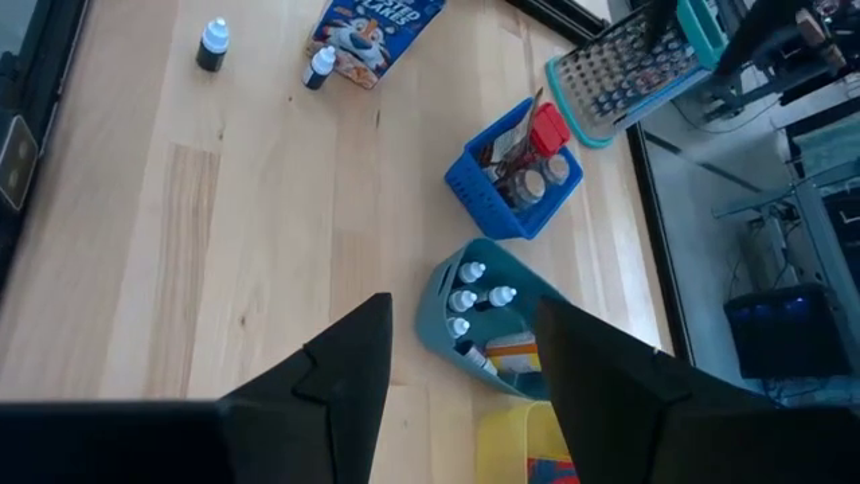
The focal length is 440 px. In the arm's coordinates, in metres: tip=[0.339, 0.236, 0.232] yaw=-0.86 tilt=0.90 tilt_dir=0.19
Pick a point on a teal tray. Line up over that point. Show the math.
Teal tray: at (503, 321)
Going straight down, the gripper lands at: (253, 381)
Offset right in the picture ~ 0.237 m
Offset up in the picture ~ 0.067 m
Picture right, in the arm's axes = (cos(yaw), sin(yaw)) = (cos(-0.86), sin(-0.86)) = (0.652, -0.758)
Picture up, in the arm's axes = (-sin(yaw), cos(yaw)) = (0.758, 0.652)
Move = offset right * picture right + offset up * picture up = 0.237 * (0.652, -0.758) + 0.067 * (0.758, 0.652) = (0.205, -0.136) m
Target = tip + move = (0.339, 0.236) + (0.205, -0.136) = (0.544, 0.100) m
Distance to move = sqrt(0.205**2 + (-0.136)**2) = 0.246 m
Already lined up (within 0.02 m)? 0.246 >= 0.02, so no
